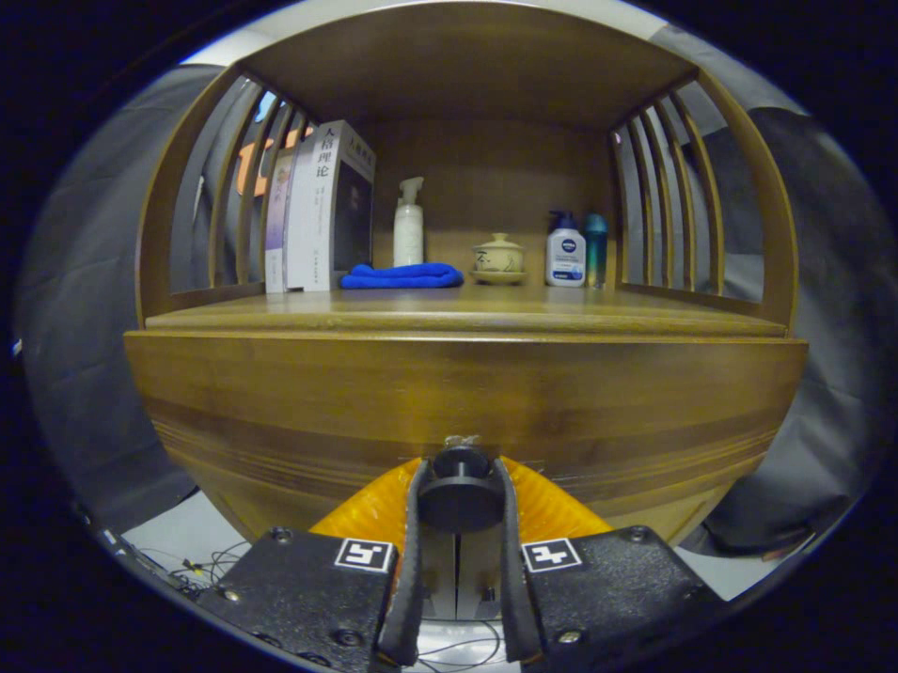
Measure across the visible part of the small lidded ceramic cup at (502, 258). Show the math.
Physical size ~ 6.8 cm
Opposite edges: (474, 258), (523, 258)
Size in the image = 523 - 474 = 49 px
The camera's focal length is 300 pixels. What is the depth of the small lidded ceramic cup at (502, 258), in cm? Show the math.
Depth = focal length * physical size / size in the image = 300 * 6.8 / 49 = 41.6 cm
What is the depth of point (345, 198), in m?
0.328
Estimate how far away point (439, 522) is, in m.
0.097
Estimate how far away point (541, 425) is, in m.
0.138
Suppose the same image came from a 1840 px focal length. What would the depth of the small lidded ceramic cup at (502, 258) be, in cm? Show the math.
Depth = focal length * physical size / size in the image = 1840 * 6.8 / 49 = 255.3 cm
